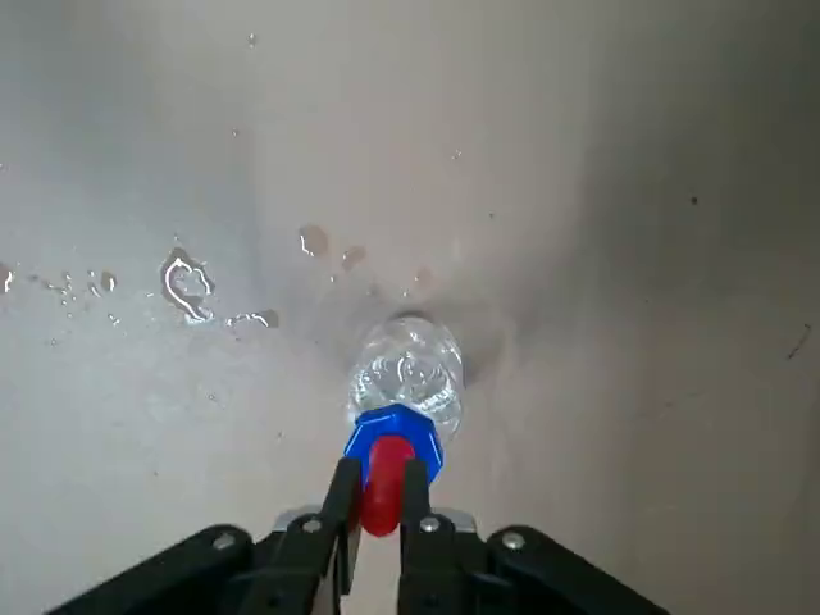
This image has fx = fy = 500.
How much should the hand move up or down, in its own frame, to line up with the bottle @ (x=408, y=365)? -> Up by 2.1 centimetres
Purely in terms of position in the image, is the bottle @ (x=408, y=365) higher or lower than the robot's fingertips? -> Higher
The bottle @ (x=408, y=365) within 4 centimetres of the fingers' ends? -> No
